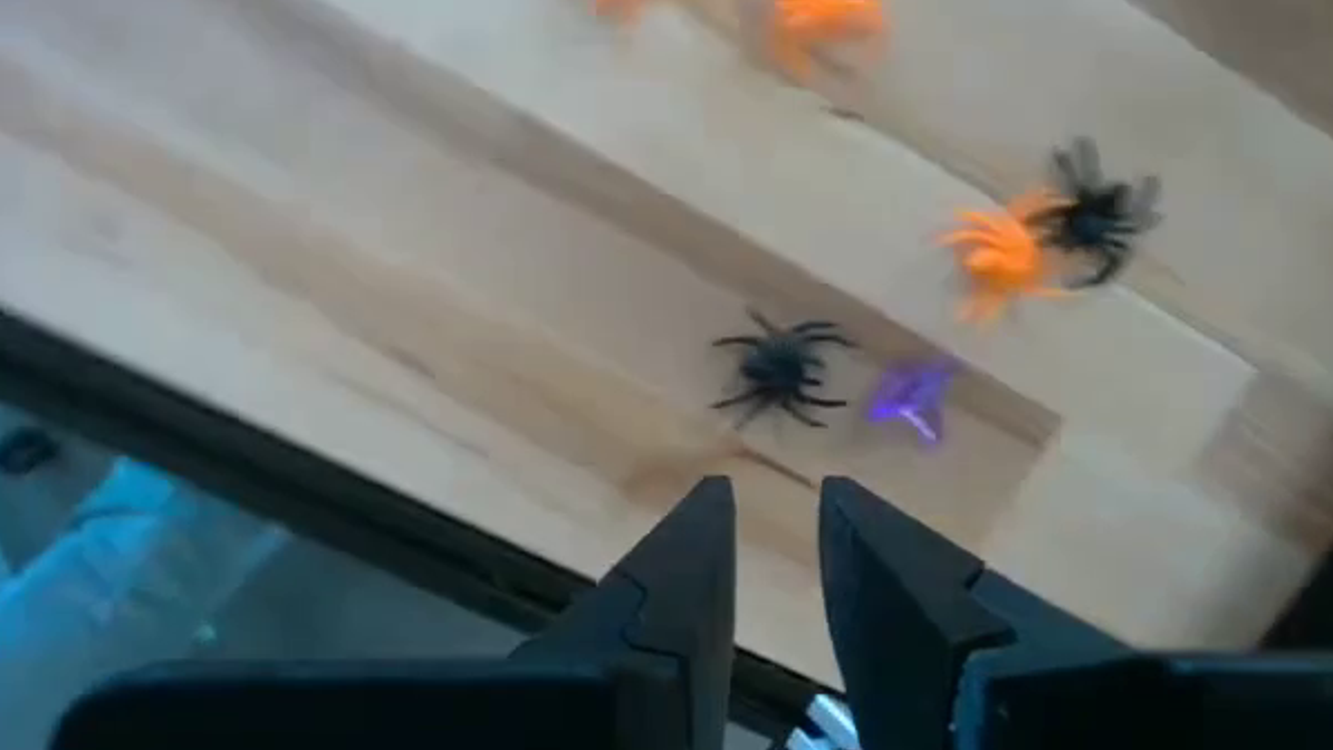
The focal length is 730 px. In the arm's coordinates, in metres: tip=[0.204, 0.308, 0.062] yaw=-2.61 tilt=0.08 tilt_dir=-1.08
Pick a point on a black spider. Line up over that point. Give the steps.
Black spider: at (775, 369)
Going straight down, the gripper lands at: (757, 375)
Offset right in the picture ≈ 0.005 m
Offset up in the picture ≈ 0.001 m
Picture right, in the arm's axes = (cos(yaw), sin(yaw)) = (cos(-2.61), sin(-2.61)) = (-0.862, -0.507)
Picture up, in the arm's axes = (-sin(yaw), cos(yaw)) = (0.507, -0.862)
Move = offset right × picture right + offset up × picture up = 0.005 × (-0.862, -0.507) + 0.001 × (0.507, -0.862) = (-0.004, -0.003) m
Target = tip + move = (0.204, 0.308) + (-0.004, -0.003) = (0.200, 0.305) m
Distance to move = √((-0.004)² + (-0.003)²) = 0.005 m
Lined up to begin with (within 0.02 m)? 0.005 < 0.02, so yes
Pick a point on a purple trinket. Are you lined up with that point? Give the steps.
Purple trinket: at (909, 398)
Going straight down, the gripper lands at: (757, 375)
Offset right in the picture ≈ 0.039 m
Offset up in the picture ≈ -0.007 m
Picture right, in the arm's axes = (cos(yaw), sin(yaw)) = (cos(-2.61), sin(-2.61)) = (-0.862, -0.507)
Picture up, in the arm's axes = (-sin(yaw), cos(yaw)) = (0.507, -0.862)
Move = offset right × picture right + offset up × picture up = 0.039 × (-0.862, -0.507) + (-0.007) × (0.507, -0.862) = (-0.037, -0.014) m
Target = tip + move = (0.204, 0.308) + (-0.037, -0.014) = (0.167, 0.294) m
Distance to move = √((-0.037)² + (-0.014)²) = 0.040 m
Lined up (within 0.02 m)? 0.040 ≥ 0.02, so no
